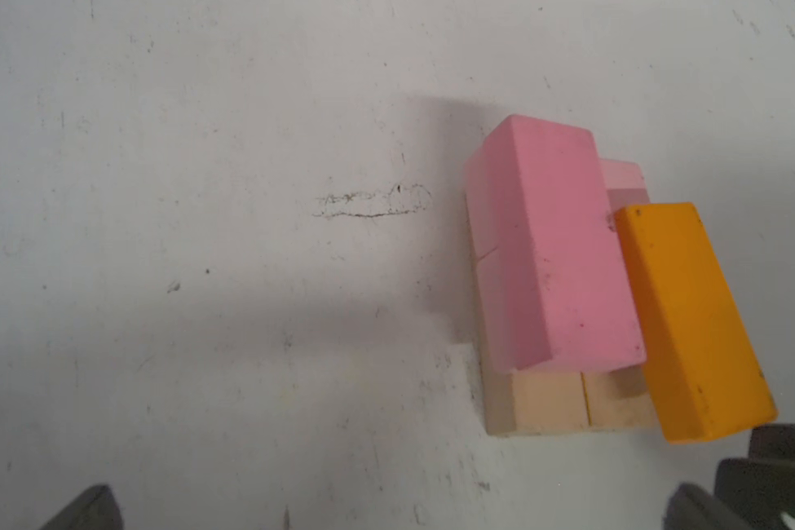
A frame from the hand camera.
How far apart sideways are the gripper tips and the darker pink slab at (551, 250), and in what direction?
45 mm to the right
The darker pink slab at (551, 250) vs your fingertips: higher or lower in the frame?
higher
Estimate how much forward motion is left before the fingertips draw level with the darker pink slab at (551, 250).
58 mm
